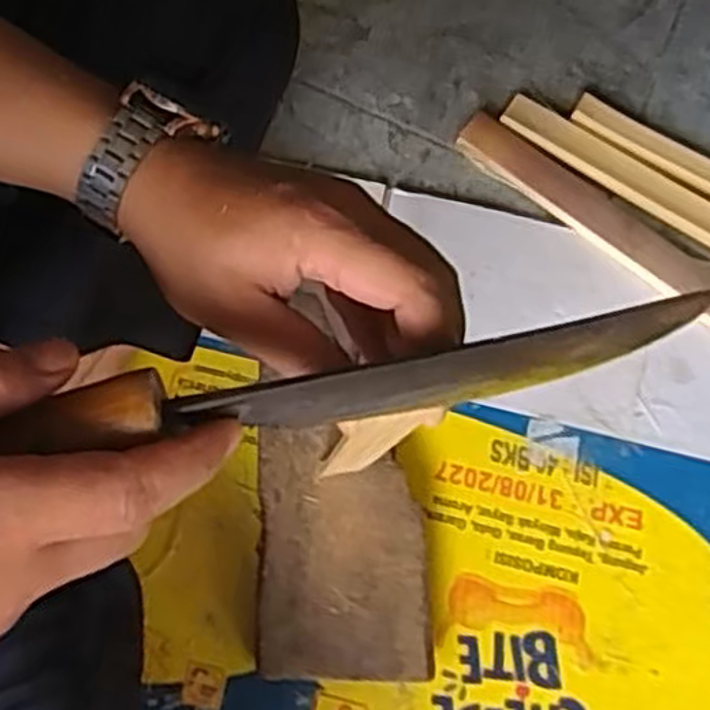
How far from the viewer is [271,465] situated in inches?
23.86

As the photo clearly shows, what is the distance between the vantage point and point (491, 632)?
642 millimetres

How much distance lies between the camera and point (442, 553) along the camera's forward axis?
645 mm

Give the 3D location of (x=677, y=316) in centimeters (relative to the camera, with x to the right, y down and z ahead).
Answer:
(10.3, -1.5, 31.5)

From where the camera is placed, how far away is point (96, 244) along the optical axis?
468mm

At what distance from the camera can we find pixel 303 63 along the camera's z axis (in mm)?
698

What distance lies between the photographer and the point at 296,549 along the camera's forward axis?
23.61 inches

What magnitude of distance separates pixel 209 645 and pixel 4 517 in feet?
1.226

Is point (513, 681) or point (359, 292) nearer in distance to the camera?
point (359, 292)

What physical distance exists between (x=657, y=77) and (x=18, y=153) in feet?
1.838

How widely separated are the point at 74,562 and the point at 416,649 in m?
0.352

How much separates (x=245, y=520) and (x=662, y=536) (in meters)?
0.279

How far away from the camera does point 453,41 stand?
28.32 inches

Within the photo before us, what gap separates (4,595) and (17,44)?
8.87 inches

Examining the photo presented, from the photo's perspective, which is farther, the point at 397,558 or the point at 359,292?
the point at 397,558

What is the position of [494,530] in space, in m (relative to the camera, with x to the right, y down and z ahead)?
(0.088, 0.111, 0.654)

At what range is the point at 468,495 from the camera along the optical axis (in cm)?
65.4

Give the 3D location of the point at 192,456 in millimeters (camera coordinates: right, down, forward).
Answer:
(-52, 31, 288)

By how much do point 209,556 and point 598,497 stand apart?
0.266 metres

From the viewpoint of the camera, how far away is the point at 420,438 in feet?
2.146

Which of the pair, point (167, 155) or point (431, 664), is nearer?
point (167, 155)
